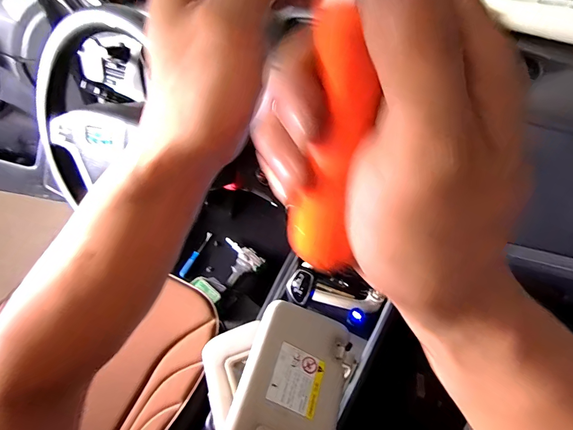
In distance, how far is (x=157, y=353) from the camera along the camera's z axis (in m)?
0.676

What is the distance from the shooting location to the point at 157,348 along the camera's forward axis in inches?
26.81

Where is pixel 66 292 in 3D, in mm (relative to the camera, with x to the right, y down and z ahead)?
(-147, 51, 234)

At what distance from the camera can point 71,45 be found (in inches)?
22.20

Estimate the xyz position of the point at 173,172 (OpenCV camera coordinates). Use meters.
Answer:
(-0.061, -0.023, 0.189)

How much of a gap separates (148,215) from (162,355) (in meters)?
0.554

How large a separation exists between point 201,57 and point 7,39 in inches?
42.01

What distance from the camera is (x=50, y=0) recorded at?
86.0cm

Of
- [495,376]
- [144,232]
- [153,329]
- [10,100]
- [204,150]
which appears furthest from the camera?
[10,100]

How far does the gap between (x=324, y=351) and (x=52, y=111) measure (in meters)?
0.635

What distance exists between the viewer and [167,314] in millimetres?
695

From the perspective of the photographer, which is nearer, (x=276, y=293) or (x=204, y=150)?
(x=204, y=150)

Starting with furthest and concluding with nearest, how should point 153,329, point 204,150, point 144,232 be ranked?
point 153,329, point 144,232, point 204,150

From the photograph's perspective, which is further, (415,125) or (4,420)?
(4,420)

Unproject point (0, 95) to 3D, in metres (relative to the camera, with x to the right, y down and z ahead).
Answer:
(-0.828, -0.347, 1.013)

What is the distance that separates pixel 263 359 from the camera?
540mm

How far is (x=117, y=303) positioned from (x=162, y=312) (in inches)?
18.62

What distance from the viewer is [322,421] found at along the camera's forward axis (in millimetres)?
527

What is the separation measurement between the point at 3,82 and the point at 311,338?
1104mm

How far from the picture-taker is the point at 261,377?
1.713 feet

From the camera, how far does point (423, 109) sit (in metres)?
0.095

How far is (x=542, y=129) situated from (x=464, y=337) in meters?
0.495

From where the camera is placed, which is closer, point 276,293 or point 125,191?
point 125,191
